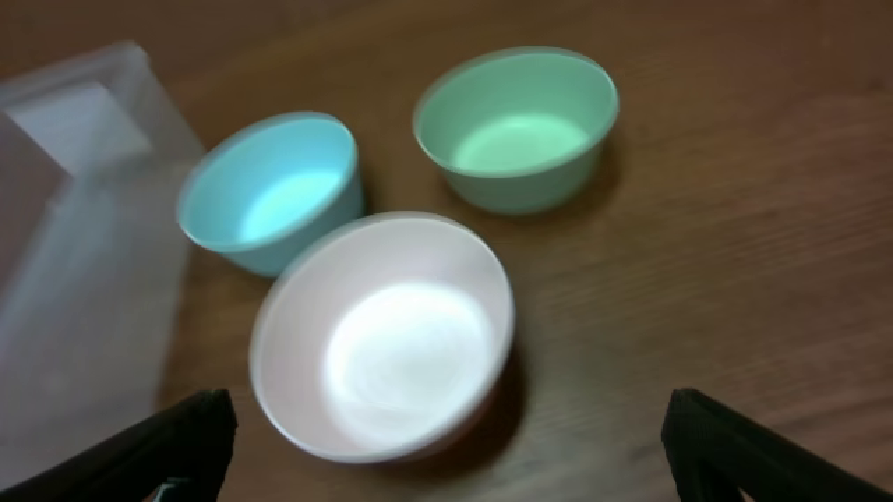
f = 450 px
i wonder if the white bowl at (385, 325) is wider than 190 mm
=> no
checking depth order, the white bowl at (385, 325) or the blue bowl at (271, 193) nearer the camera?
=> the white bowl
